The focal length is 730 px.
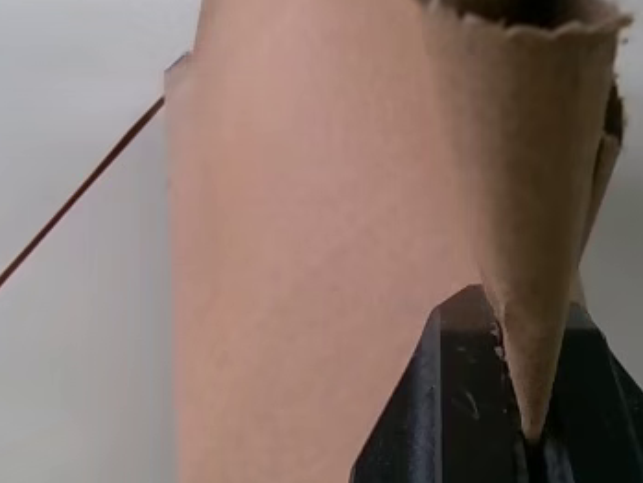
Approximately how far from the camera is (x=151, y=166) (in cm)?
24.8

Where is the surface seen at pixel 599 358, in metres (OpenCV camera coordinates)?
(0.027, 0.011, 0.067)

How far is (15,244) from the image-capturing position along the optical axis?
0.745 feet

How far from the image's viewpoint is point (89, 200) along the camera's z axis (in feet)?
0.787

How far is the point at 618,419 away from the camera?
6.1 cm

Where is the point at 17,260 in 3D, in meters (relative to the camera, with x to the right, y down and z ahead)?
(-0.087, 0.006, 0.223)

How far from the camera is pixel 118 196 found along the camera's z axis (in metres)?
0.240

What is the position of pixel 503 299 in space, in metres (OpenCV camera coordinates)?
(0.016, 0.005, 0.064)

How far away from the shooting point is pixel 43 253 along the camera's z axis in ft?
0.739

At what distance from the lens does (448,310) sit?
7.4cm

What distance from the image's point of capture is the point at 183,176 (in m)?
0.235

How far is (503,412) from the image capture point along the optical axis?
0.062 m
